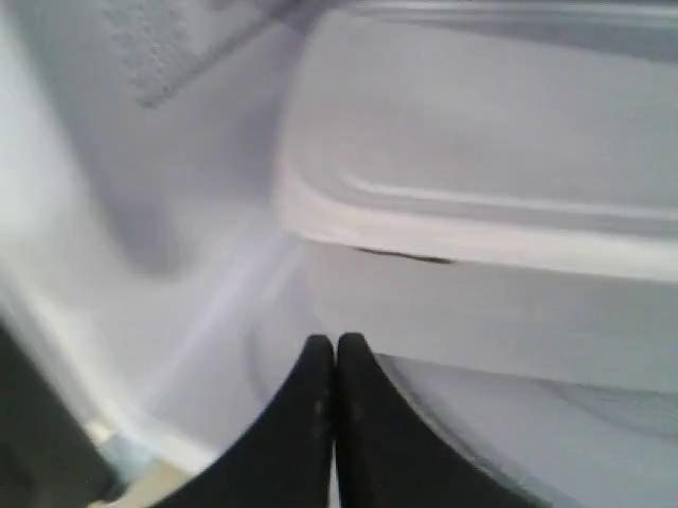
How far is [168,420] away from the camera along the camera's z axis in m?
0.183

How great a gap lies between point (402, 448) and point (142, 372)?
13.2cm

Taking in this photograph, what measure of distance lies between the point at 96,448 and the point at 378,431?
14.6 cm

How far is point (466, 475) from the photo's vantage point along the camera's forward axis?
0.066 m

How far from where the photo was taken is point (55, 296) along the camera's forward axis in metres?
0.142

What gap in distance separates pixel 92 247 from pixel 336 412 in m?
0.093

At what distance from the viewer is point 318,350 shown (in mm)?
105

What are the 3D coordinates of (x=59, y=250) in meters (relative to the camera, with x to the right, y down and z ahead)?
(-0.073, 0.005, 0.139)

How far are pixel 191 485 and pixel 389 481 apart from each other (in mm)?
24

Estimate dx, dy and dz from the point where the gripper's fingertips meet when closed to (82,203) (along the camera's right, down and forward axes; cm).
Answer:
(-6.9, -4.0, 2.3)

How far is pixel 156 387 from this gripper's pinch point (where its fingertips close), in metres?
0.093

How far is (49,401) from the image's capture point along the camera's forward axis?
15.9cm

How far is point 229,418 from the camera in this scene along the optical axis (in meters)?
0.174

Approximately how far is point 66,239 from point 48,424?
2.47 inches

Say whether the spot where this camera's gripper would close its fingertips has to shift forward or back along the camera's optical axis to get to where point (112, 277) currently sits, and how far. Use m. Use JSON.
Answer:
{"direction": "forward", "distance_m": 0.038}

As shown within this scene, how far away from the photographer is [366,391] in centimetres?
9.0

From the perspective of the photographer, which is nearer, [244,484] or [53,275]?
[244,484]

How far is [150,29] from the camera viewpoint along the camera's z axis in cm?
16.0

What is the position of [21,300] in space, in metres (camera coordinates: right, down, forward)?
(-0.081, 0.017, 0.136)

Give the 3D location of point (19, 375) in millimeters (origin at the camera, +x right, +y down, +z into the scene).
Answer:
(-88, 40, 146)

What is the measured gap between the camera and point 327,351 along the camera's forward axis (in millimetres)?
105

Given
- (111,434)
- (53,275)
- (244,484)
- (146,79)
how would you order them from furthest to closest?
(111,434) → (146,79) → (53,275) → (244,484)

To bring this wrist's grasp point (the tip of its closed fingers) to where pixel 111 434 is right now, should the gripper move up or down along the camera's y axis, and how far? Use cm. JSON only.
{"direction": "down", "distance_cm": 4.0}

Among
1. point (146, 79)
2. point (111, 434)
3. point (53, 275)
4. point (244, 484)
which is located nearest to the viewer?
point (244, 484)

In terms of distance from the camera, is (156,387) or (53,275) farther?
(156,387)

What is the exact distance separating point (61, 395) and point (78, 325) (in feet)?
0.089
